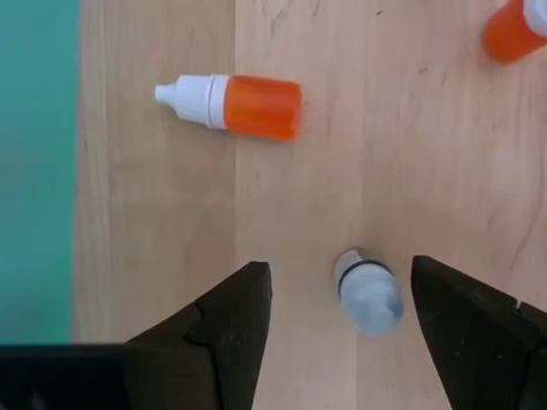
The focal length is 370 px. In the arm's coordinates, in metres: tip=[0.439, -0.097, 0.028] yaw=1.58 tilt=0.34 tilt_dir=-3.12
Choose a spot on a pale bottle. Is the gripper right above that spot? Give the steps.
Pale bottle: pixel (368, 292)
Where the gripper would land: (342, 270)
Offset right in the image ≈ 0.005 m
Offset up in the image ≈ -0.003 m
Image right, in the arm's axes = (cos(yaw), sin(yaw)) = (cos(1.58), sin(1.58)) = (-0.009, 1.000)
Image up, in the arm's axes = (-sin(yaw), cos(yaw)) = (-1.000, -0.009)
Move = offset right × image right + offset up × image up = 0.005 × (-0.009, 1.000) + (-0.003) × (-1.000, -0.009) = (0.003, 0.005) m
Target = tip + move = (0.439, -0.097) + (0.003, 0.005) = (0.442, -0.092) m
Distance to move = √(0.003² + 0.005²) = 0.006 m
Lined up (within 0.02 m)? 0.006 < 0.02, so yes
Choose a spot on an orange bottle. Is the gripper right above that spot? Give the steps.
Orange bottle: pixel (231, 105)
Where the gripper would land: (342, 270)
Offset right in the image ≈ -0.035 m
Offset up in the image ≈ 0.051 m
Image right, in the arm's axes = (cos(yaw), sin(yaw)) = (cos(1.58), sin(1.58)) = (-0.009, 1.000)
Image up, in the arm's axes = (-sin(yaw), cos(yaw)) = (-1.000, -0.009)
Move = offset right × image right + offset up × image up = -0.035 × (-0.009, 1.000) + 0.051 × (-1.000, -0.009) = (-0.051, -0.035) m
Target = tip + move = (0.439, -0.097) + (-0.051, -0.035) = (0.388, -0.132) m
Distance to move = √((-0.051)² + (-0.035)²) = 0.062 m
Lined up (within 0.02 m)? 0.062 ≥ 0.02, so no
